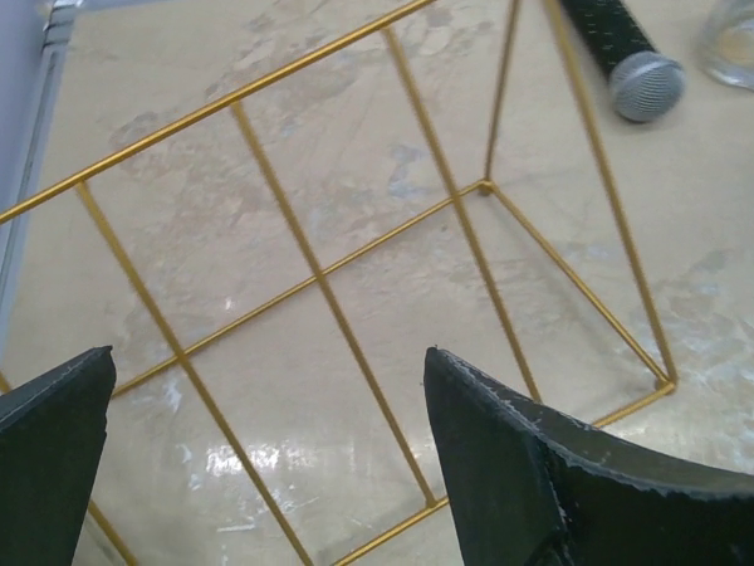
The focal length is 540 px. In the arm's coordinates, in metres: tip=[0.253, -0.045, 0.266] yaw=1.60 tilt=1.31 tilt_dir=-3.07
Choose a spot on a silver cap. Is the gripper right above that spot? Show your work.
Silver cap: at (646, 84)
Where the gripper would land: (339, 465)
Gap right in the image ≈ 0.254 m
Gap up in the image ≈ 0.270 m
Image right, in the arm's axes = (cos(yaw), sin(yaw)) = (cos(1.60), sin(1.60)) = (-0.029, 1.000)
Image up, in the arm's axes = (-sin(yaw), cos(yaw)) = (-1.000, -0.029)
Move = gap right × image right + gap up × image up = 0.254 × (-0.029, 1.000) + 0.270 × (-1.000, -0.029) = (-0.277, 0.246) m
Goal = tip + move = (0.253, -0.045) + (-0.277, 0.246) = (-0.024, 0.201) m
Length of the move = √((-0.277)² + 0.246²) = 0.370 m
Lined up (within 0.02 m)? 0.370 ≥ 0.02, so no
